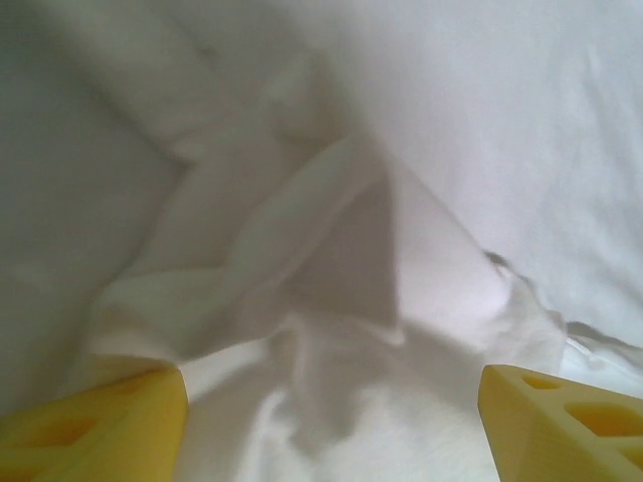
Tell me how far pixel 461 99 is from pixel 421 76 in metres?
0.021

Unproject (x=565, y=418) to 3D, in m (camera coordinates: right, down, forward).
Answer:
(0.041, 0.030, 0.066)

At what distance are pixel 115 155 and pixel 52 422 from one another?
5.3 cm

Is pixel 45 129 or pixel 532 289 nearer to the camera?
pixel 45 129

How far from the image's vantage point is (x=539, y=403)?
71 millimetres

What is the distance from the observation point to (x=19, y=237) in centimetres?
7.6

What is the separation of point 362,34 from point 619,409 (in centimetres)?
10.5

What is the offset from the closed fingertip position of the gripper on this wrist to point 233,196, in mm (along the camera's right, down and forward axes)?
(-26, -47, 12)

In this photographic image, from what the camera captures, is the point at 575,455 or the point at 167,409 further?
the point at 167,409

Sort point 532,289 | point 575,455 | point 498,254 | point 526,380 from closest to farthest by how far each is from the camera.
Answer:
point 575,455 → point 526,380 → point 498,254 → point 532,289

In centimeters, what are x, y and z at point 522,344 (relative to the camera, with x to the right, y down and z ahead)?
(9.6, 5.0, 18.8)

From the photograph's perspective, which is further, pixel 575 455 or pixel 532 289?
pixel 532 289

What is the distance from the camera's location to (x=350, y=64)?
108mm

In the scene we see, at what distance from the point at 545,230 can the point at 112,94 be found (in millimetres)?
180

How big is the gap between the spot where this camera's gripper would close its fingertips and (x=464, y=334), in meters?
0.096

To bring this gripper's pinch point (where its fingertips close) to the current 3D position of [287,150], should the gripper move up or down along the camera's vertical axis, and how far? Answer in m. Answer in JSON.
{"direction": "up", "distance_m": 0.059}

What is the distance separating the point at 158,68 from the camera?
84 millimetres

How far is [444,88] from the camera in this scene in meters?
0.129

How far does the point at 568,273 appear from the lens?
0.655 ft

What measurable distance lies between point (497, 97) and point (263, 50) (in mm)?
95

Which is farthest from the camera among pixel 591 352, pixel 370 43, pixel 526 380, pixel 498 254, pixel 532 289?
pixel 591 352

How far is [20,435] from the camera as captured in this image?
6.5 cm

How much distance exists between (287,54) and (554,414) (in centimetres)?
9.7

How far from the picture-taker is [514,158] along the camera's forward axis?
6.23 inches

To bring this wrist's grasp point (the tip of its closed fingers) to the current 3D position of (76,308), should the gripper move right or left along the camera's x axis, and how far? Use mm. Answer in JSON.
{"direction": "left", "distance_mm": 55}

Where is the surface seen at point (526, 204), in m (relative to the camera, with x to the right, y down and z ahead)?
(0.088, -0.016, 0.169)

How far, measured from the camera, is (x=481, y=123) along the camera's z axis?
0.143 meters
